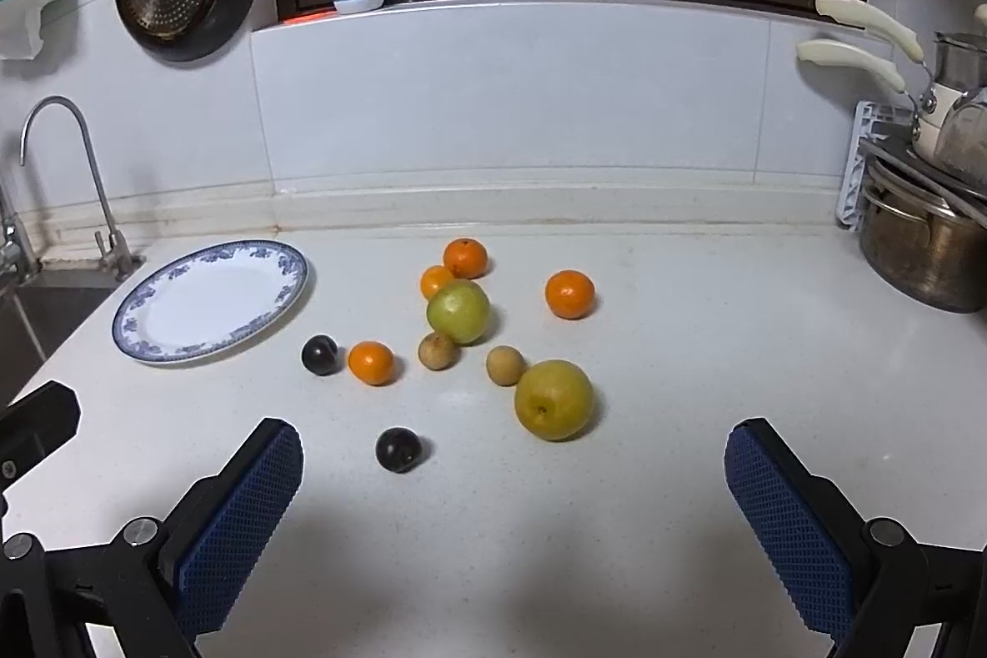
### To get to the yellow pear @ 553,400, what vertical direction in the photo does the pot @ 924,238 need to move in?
down

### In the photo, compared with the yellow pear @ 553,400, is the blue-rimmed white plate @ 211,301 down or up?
up

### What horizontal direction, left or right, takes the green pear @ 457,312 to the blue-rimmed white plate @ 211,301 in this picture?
left

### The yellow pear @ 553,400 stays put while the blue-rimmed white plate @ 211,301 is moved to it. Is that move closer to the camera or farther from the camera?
closer

